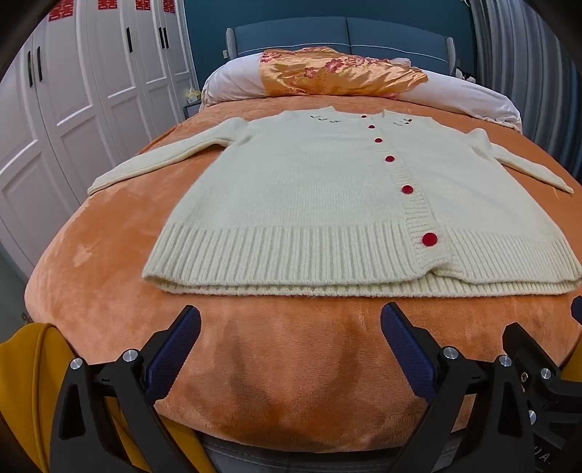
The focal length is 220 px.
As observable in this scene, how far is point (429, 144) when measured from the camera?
0.32m

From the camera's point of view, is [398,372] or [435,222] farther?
[435,222]

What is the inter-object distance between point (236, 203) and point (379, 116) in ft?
1.48

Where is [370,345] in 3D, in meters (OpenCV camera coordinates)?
(0.046, 0.061, 0.116)

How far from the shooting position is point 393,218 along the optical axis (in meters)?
0.19

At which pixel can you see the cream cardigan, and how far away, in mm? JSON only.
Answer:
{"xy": [327, 189], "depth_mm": 233}

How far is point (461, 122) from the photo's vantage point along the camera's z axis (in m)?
0.53

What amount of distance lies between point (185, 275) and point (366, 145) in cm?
31.3

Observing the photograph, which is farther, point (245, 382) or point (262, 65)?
point (262, 65)

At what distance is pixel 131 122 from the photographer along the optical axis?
0.95 metres

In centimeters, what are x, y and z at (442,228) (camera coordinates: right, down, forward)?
(13.7, -1.2, 17.0)

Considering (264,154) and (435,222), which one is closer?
(435,222)

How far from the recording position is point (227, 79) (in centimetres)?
80.4

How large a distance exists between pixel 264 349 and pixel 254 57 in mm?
1106

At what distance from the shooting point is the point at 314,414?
91mm

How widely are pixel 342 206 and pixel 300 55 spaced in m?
0.92

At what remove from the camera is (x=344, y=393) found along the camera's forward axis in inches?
3.85

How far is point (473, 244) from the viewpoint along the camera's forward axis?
154mm
